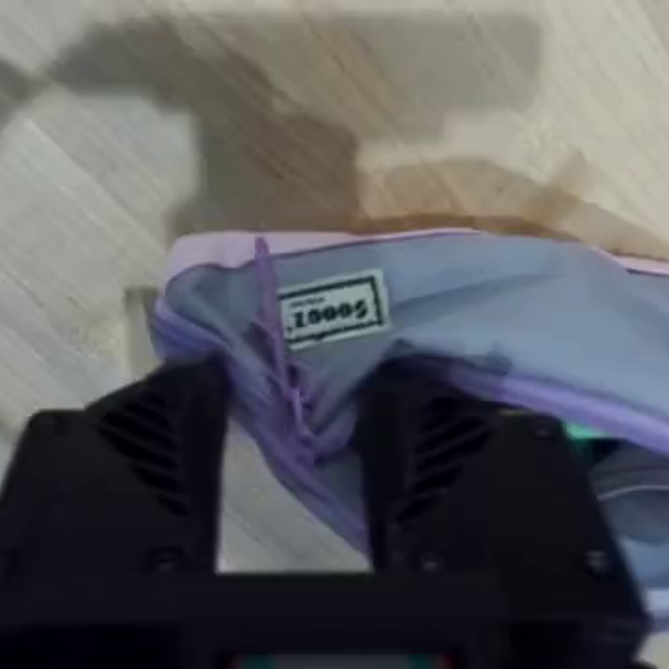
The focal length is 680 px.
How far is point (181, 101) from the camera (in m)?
0.236
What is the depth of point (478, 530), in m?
0.121
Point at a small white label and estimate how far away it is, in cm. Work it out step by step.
Position in the image: (329, 311)
Opposite edges: (281, 319), (385, 298)
Size in the image = sqrt((385 - 281)^2 + (319 - 298)^2) = 106 px
Actual size ≈ 3.3 cm
Depth = focal length * actual size / size in the image = 680 * 3.3 / 106 = 21.2 cm
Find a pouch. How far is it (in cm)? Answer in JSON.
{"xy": [564, 354], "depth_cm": 19.7}
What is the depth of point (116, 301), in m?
0.258
